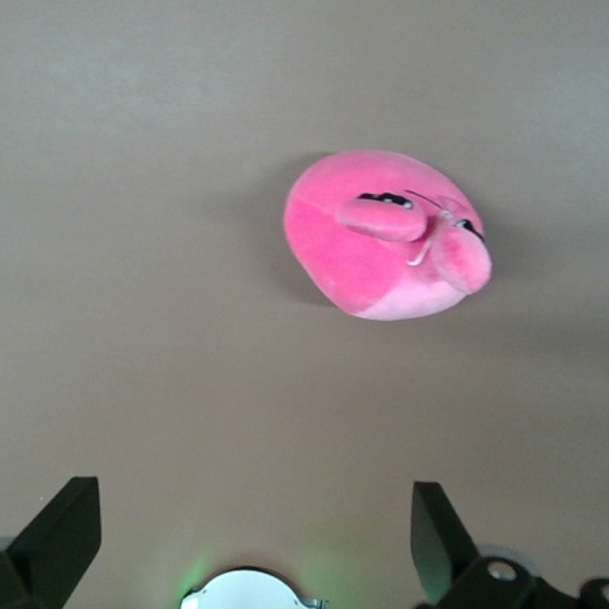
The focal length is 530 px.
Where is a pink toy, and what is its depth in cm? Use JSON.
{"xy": [384, 232], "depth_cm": 36.0}
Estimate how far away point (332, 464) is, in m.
0.630
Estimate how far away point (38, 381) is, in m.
0.627
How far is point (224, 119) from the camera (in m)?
0.522
